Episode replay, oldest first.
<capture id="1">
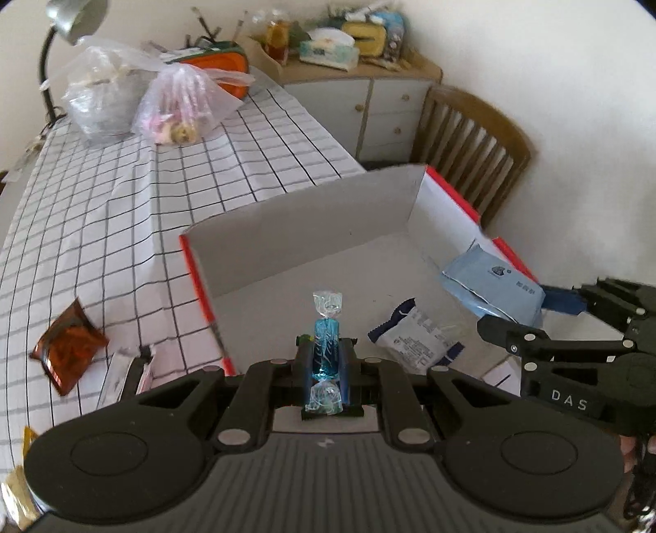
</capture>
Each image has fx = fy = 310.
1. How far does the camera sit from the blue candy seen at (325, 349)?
I'd say 0.14 metres.
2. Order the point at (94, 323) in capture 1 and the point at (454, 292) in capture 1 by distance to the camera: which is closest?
The point at (454, 292) in capture 1 is closest.
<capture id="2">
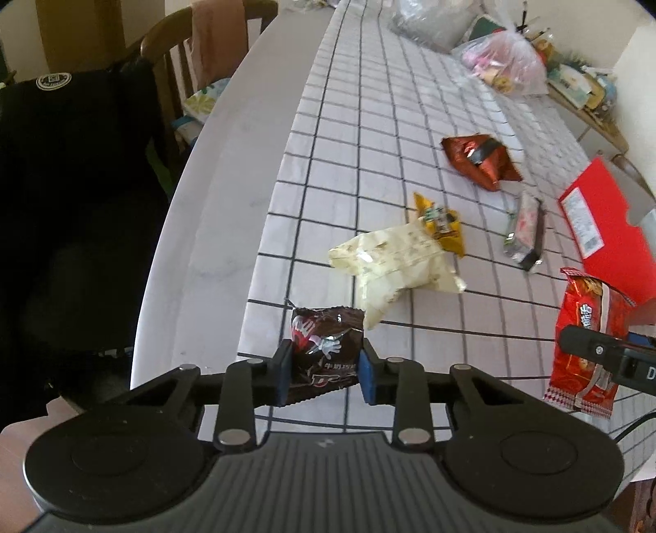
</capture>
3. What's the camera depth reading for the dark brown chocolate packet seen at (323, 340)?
0.13 metres or so.
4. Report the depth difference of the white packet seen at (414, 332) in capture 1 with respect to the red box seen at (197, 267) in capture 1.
The gap is 0.06 metres.
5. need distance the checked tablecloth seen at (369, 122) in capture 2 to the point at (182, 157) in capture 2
Roughly 0.53 metres in a straight line.
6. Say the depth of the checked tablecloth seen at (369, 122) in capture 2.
The depth is 0.33 metres.
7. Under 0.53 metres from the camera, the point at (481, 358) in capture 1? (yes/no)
yes
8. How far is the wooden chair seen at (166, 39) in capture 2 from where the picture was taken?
About 0.42 metres.
